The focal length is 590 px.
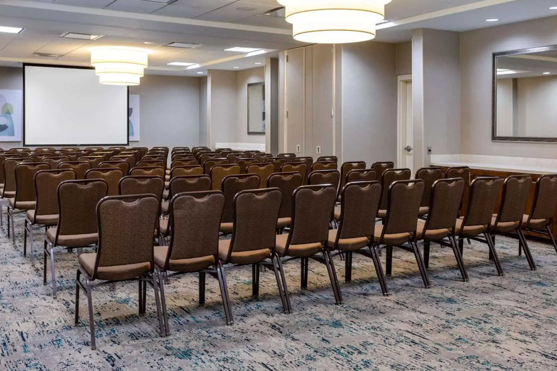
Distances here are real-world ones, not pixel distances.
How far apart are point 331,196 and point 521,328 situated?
1.59 metres

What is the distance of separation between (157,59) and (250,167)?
8.48 meters

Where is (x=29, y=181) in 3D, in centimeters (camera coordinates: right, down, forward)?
(-289, -5, 672)

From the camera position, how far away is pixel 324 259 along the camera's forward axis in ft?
14.9

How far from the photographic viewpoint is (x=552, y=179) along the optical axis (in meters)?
5.79

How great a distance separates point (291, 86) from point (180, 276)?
24.8 feet

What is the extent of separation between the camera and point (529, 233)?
7.58 metres

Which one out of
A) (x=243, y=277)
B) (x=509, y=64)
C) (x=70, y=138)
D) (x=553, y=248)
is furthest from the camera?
(x=70, y=138)

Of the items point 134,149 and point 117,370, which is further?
point 134,149

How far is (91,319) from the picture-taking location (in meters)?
3.58

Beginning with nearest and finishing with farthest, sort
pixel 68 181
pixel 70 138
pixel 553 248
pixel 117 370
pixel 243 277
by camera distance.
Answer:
1. pixel 117 370
2. pixel 68 181
3. pixel 243 277
4. pixel 553 248
5. pixel 70 138

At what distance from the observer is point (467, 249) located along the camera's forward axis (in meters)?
6.72

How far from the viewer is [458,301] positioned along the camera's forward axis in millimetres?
4635

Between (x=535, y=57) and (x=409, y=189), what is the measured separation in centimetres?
478

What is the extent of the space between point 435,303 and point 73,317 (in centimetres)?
272

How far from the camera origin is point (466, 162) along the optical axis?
9348 millimetres

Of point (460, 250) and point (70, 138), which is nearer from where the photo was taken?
point (460, 250)

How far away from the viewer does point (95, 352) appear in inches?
137

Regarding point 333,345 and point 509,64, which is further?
point 509,64

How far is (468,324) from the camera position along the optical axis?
13.3ft

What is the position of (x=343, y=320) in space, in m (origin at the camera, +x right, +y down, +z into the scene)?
(0.45, 0.95, 4.14)

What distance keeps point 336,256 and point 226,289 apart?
2.53 metres

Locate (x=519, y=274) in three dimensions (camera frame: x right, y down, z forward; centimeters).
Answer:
(227, 84, 556)
